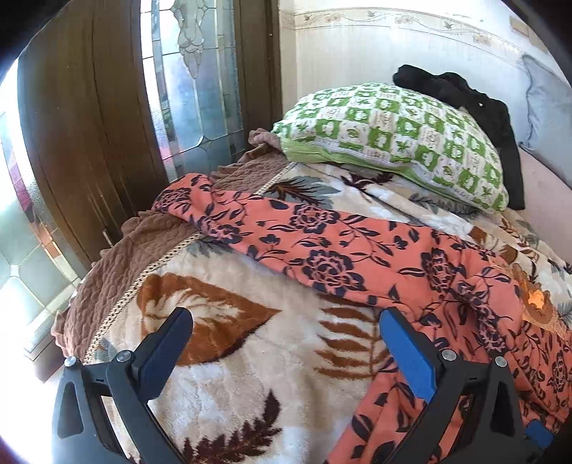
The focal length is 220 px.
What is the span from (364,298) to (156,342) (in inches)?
7.21

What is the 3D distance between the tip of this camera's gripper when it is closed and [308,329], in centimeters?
8.0

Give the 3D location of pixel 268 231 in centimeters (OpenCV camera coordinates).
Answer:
(-2.2, -1.9, 29.4)

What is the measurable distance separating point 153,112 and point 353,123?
592 mm

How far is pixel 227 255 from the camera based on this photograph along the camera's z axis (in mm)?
266

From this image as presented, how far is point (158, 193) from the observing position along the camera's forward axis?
645mm

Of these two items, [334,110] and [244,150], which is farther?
[244,150]

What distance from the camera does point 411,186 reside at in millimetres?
374

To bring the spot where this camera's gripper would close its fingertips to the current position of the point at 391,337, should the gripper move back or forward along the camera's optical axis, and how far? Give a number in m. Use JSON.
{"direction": "back", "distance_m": 0.039}

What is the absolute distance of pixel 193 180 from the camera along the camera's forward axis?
1.233 feet

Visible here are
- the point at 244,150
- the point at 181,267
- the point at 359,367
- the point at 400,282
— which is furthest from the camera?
the point at 244,150

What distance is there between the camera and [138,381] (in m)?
0.05

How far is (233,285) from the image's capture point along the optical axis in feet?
0.76

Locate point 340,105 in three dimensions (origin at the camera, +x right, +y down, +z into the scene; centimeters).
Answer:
(10.5, -26.8, 34.6)

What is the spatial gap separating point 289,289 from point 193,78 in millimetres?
753

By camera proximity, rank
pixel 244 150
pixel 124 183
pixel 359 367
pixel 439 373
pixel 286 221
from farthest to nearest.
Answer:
pixel 244 150
pixel 124 183
pixel 286 221
pixel 359 367
pixel 439 373

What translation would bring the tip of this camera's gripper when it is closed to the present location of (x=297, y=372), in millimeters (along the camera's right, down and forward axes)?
(10, 69, 28)

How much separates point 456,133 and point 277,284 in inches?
16.21

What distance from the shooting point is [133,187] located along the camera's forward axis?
0.56 m

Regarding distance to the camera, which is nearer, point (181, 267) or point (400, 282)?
point (400, 282)

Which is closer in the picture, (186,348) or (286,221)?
(186,348)

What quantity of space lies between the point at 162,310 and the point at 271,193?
0.26 meters

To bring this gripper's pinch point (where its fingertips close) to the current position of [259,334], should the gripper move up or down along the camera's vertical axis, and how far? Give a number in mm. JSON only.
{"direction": "down", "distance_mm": 46}

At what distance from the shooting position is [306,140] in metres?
0.38

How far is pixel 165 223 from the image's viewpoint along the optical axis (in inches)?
11.97

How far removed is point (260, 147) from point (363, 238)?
0.34 m

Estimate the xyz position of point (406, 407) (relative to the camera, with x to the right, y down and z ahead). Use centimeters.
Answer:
(9.5, 12.7, 11.7)
